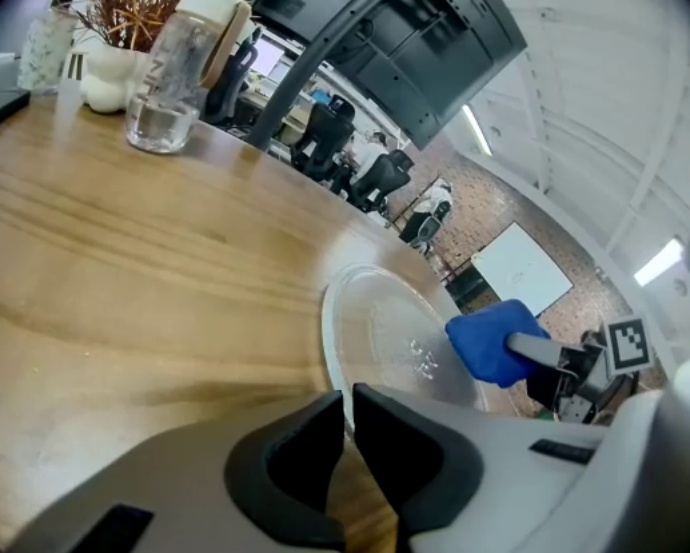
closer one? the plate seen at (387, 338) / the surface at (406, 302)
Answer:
plate seen at (387, 338)
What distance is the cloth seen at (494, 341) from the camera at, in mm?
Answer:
229
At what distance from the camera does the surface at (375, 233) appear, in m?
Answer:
0.410
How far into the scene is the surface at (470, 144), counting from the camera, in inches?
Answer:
130.4
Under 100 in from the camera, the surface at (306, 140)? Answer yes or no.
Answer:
yes
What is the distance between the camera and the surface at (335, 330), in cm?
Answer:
13.8
